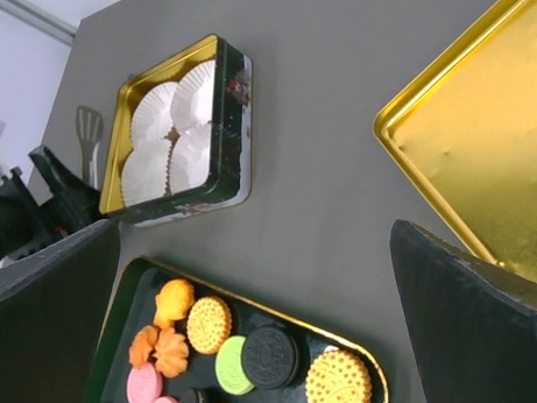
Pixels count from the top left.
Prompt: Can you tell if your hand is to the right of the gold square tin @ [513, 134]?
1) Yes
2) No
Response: 2

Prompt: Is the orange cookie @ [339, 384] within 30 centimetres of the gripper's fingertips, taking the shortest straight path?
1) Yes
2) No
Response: 1

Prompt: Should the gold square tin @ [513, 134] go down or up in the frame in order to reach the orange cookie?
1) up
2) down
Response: 2

